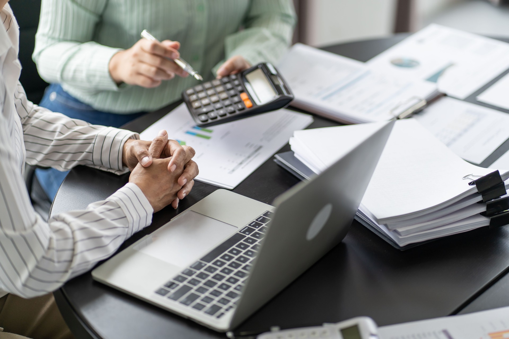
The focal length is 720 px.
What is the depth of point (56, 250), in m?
0.912
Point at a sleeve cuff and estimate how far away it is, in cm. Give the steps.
Location: (134, 207)
Edge pixels: (124, 186), (143, 227)
Size in the image = √((143 - 124)² + (227 - 186)²) = 45 px
True size ≈ 6.4 cm
Distance from the camera = focal length × true size / size in the image = 720 × 6.4 / 45 = 102.4 cm
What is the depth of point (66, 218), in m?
0.951
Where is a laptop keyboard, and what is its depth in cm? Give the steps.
Location: (219, 272)
Edge pixels: (184, 304), (273, 213)
Size in the image = √((273 - 184)² + (304 - 213)²) = 127 px
True size ≈ 16.4 cm
Distance from the camera = focal length × true size / size in the image = 720 × 16.4 / 127 = 93.0 cm
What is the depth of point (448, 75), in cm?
143.6
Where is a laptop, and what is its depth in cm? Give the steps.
Location: (245, 243)
Edge pixels: (128, 294), (393, 123)
Size in the image = √((393 - 128)² + (294 - 123)²) = 315 px
True size ≈ 39.9 cm
Distance from the camera = focal length × true size / size in the image = 720 × 39.9 / 315 = 91.2 cm
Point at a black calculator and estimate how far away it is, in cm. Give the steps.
Location: (238, 96)
Edge pixels: (187, 107), (287, 85)
Size in the image = √((287 - 187)² + (107 - 85)²) = 102 px
True size ≈ 17.9 cm
Distance from the camera = focal length × true size / size in the image = 720 × 17.9 / 102 = 126.4 cm
